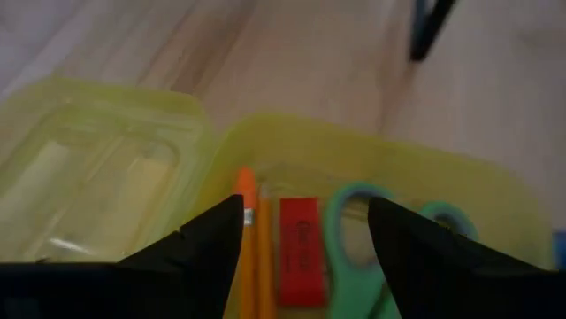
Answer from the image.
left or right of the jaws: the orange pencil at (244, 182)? Left.
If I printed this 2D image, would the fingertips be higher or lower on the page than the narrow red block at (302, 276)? Higher.
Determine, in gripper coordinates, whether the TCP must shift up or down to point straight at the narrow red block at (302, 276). Down.
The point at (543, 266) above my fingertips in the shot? Nope.
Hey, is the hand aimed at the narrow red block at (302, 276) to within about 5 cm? Yep.
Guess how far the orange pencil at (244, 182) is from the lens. 14.9 cm.
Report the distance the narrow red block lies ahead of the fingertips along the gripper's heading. 0.7 cm.
